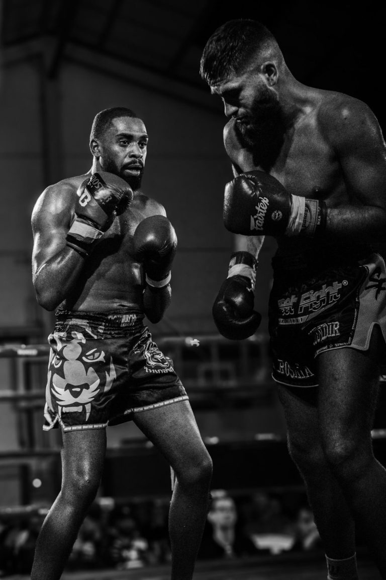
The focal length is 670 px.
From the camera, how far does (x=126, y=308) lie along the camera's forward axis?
80.9 inches

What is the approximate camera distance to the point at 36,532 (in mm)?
4051

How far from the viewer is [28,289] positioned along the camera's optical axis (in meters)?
8.91

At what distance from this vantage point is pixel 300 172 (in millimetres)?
1835

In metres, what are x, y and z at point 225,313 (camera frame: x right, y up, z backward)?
(0.09, -0.07, -1.82)

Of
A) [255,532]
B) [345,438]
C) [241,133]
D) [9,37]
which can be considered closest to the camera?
[345,438]

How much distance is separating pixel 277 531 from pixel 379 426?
155cm

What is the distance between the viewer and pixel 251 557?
3.60 meters

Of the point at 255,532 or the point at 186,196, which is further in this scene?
the point at 186,196

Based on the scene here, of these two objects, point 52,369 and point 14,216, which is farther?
point 14,216

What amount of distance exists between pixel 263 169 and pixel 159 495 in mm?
2388

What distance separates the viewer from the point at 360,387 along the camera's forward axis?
168cm

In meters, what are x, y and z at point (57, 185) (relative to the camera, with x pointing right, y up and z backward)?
(-0.42, 0.32, -2.07)

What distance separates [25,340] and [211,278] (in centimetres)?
261

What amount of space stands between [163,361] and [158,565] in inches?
73.9

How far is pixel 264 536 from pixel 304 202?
5.41 metres

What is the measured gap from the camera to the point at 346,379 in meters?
1.68

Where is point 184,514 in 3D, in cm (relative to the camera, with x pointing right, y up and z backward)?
(-3, -65, -194)

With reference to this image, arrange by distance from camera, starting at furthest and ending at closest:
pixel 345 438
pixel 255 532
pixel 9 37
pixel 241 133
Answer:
pixel 9 37 → pixel 255 532 → pixel 241 133 → pixel 345 438

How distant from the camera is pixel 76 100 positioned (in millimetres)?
8938

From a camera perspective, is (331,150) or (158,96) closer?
(331,150)

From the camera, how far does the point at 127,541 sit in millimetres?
4887

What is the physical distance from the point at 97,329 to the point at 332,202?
2.56 ft
